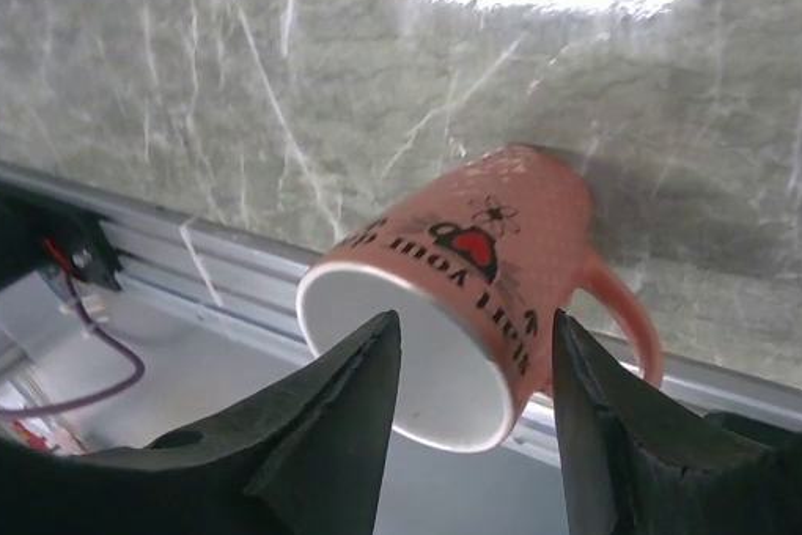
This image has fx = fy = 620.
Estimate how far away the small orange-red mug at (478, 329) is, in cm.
16.8
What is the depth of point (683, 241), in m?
0.206
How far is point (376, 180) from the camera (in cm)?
26.2
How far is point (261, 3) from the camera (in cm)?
23.6
